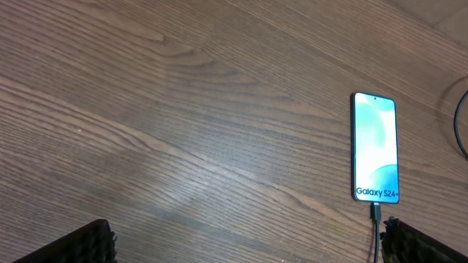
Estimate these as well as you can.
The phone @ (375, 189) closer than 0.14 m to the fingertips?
no

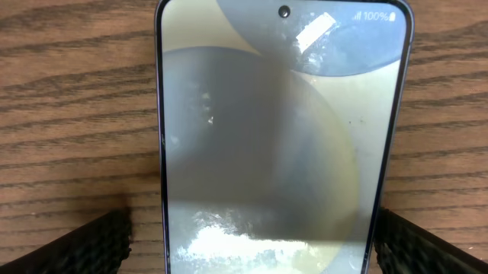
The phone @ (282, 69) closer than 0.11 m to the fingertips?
yes

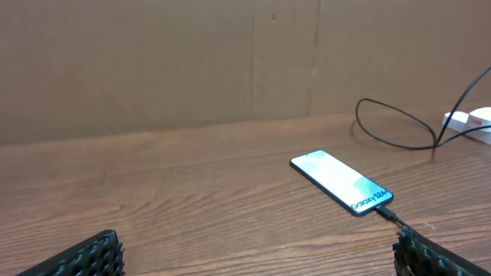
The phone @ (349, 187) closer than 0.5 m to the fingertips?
yes

